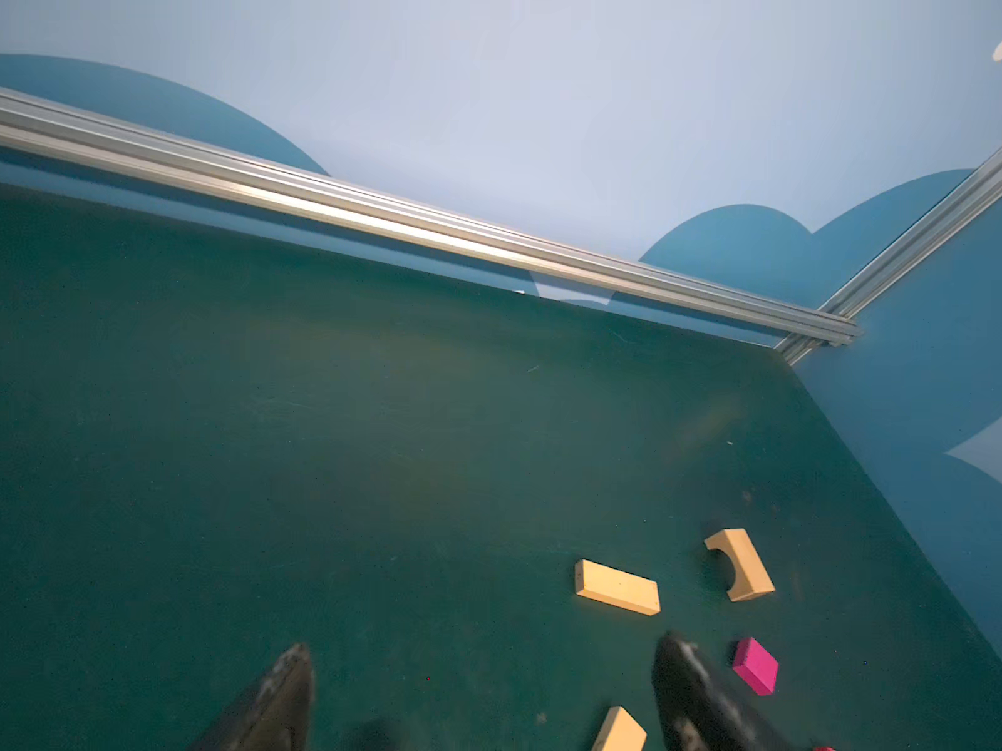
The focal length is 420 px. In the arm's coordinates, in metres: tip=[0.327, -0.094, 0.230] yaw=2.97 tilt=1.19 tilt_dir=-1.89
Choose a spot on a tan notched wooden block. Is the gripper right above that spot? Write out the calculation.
Tan notched wooden block: at (617, 726)
Spot straight below the gripper: (351, 746)
Offset right in the picture ~ 0.187 m
Offset up in the picture ~ 0.014 m
Picture right, in the arm's axes = (cos(yaw), sin(yaw)) = (cos(2.97), sin(2.97)) = (-0.985, 0.171)
Picture up, in the arm's axes = (-sin(yaw), cos(yaw)) = (-0.171, -0.985)
Move = offset right * picture right + offset up * picture up = 0.187 * (-0.985, 0.171) + 0.014 * (-0.171, -0.985) = (-0.187, 0.018) m
Target = tip + move = (0.327, -0.094) + (-0.187, 0.018) = (0.140, -0.076) m
Length of the move = sqrt((-0.187)**2 + 0.018**2) = 0.188 m
Lined up (within 0.02 m)? 0.188 >= 0.02, so no
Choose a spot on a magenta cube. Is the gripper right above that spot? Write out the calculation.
Magenta cube: at (755, 666)
Spot straight below the gripper: (351, 746)
Offset right in the picture ~ 0.333 m
Offset up in the picture ~ 0.058 m
Picture right, in the arm's axes = (cos(yaw), sin(yaw)) = (cos(2.97), sin(2.97)) = (-0.985, 0.171)
Picture up, in the arm's axes = (-sin(yaw), cos(yaw)) = (-0.171, -0.985)
Move = offset right * picture right + offset up * picture up = 0.333 * (-0.985, 0.171) + 0.058 * (-0.171, -0.985) = (-0.338, 0.000) m
Target = tip + move = (0.327, -0.094) + (-0.338, 0.000) = (-0.011, -0.094) m
Length of the move = sqrt((-0.338)**2 + 0.000**2) = 0.338 m
Lined up (within 0.02 m)? 0.338 >= 0.02, so no
